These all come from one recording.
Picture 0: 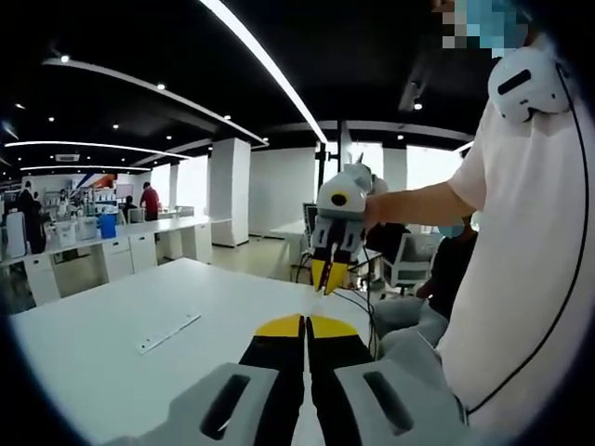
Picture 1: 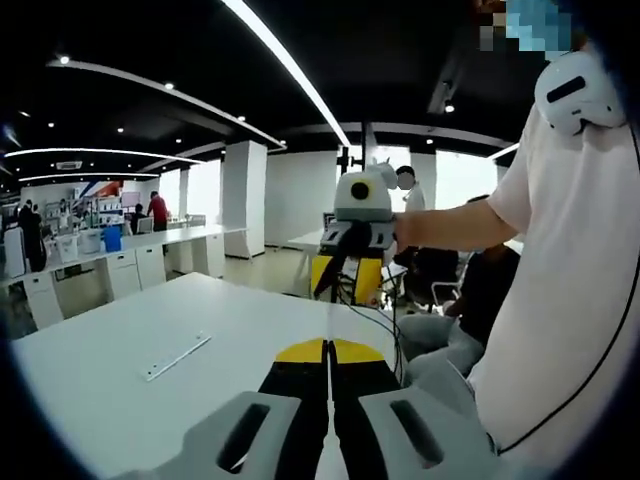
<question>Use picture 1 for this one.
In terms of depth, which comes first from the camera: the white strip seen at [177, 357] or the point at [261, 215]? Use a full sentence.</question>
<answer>Between the white strip seen at [177, 357] and the point at [261, 215], the one closer to the camera is the white strip seen at [177, 357].</answer>
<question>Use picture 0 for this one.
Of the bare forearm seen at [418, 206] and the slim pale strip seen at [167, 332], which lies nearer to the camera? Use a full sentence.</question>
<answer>Weighing the bare forearm seen at [418, 206] against the slim pale strip seen at [167, 332] for camera distance, the nearer is the bare forearm.</answer>
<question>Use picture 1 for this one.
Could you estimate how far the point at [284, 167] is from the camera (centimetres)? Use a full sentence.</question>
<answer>The camera is separated from the point at [284, 167] by 526 centimeters.</answer>
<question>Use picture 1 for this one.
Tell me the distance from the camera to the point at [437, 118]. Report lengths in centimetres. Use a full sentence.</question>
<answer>The z-distance from the camera to the point at [437, 118] is 311 centimeters.</answer>
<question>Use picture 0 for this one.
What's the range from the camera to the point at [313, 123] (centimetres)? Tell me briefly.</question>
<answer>The point at [313, 123] sits 321 centimeters from the camera.</answer>
